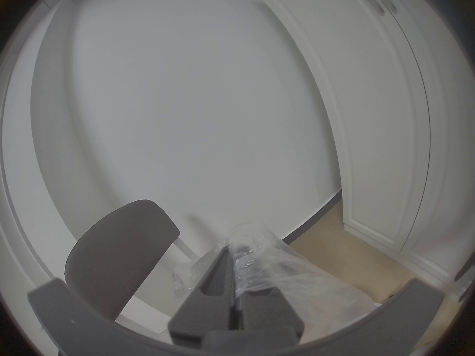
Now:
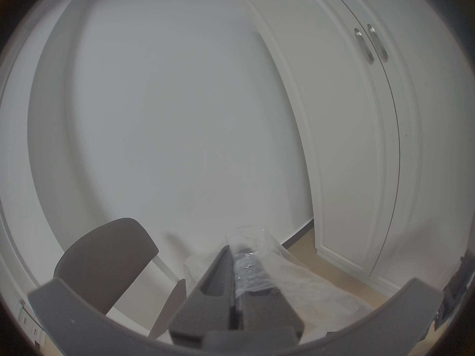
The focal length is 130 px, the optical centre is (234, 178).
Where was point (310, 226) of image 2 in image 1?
[338, 199]
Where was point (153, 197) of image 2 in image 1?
[169, 177]
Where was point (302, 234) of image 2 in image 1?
[329, 208]
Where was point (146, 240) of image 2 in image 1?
[165, 222]
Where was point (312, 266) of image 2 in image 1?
[340, 241]
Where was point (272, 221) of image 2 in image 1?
[297, 195]
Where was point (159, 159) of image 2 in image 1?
[171, 136]
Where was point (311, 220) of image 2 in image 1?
[339, 192]
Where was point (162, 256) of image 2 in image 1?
[184, 238]
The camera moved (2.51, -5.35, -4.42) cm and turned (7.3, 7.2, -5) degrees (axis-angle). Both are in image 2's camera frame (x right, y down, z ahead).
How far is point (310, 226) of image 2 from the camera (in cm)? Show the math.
Same point in image 1: (338, 199)
Lens distortion: too large to triangulate
Estimated depth ≈ 97.9 cm
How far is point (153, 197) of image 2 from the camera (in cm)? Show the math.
Same point in image 1: (169, 177)
Lens distortion: too large to triangulate
Estimated depth ≈ 54.2 cm
